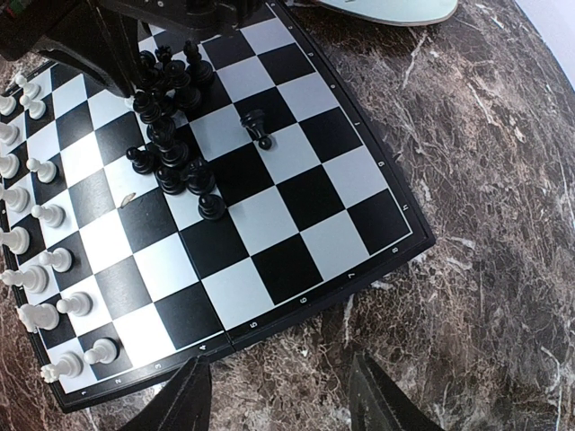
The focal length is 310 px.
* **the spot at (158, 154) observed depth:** 18 centimeters
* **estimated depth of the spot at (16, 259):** 16 centimeters
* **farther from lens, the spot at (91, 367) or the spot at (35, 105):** The spot at (35, 105)
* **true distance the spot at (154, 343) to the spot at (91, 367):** 5 centimeters
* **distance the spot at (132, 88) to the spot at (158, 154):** 5 centimeters
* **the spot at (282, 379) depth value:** 18 centimeters
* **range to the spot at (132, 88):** 15 centimeters
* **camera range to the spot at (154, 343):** 16 centimeters
